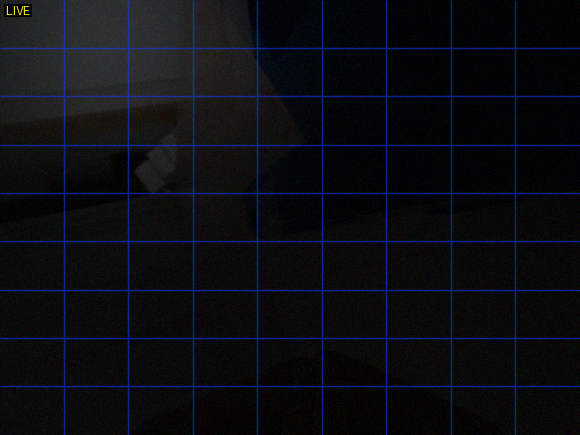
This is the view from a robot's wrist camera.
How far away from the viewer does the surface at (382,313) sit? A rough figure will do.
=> 0.21 m
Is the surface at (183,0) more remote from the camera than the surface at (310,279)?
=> yes
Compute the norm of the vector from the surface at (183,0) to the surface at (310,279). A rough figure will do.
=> 0.35 m
